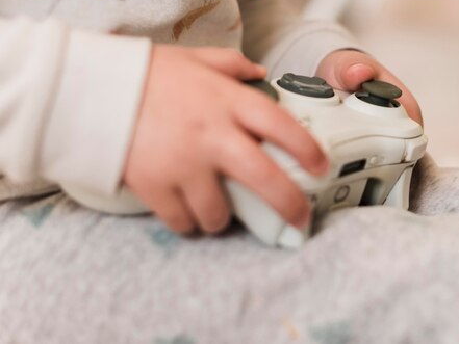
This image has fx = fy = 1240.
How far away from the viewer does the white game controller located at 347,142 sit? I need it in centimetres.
Depth: 49.1 cm.

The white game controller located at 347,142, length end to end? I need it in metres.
It comes to about 0.140 m.

